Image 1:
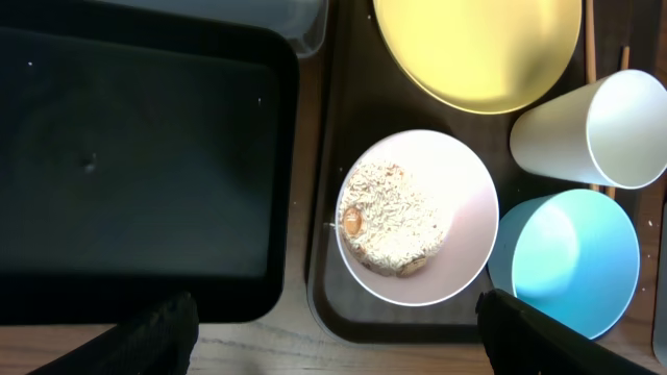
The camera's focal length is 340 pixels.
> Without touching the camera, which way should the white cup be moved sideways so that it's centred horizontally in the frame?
left
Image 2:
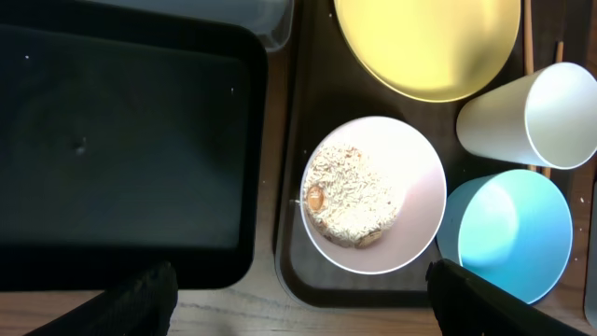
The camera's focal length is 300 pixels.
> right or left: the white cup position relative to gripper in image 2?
right
